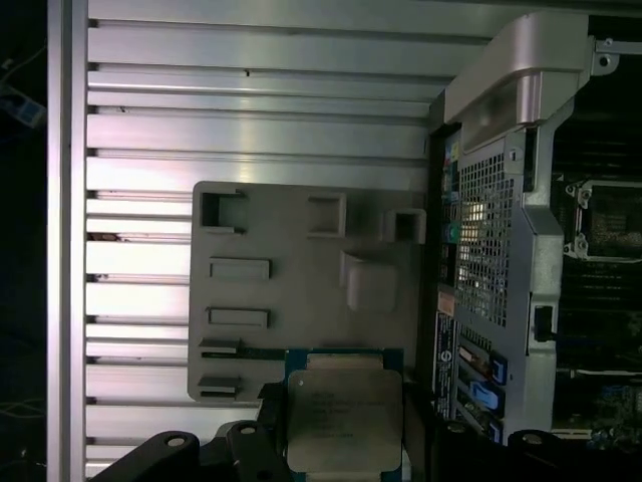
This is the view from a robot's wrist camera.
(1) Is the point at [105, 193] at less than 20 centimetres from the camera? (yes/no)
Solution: No
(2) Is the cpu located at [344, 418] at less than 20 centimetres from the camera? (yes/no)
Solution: Yes
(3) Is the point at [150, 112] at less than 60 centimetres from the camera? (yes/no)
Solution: Yes
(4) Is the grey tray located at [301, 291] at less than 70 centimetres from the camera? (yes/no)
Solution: Yes
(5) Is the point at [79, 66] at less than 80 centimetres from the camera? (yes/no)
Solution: Yes
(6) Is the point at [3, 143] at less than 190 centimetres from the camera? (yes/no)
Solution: Yes
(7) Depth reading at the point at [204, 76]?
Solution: Approximately 37.0 centimetres
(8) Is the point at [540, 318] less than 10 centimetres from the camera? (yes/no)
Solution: No
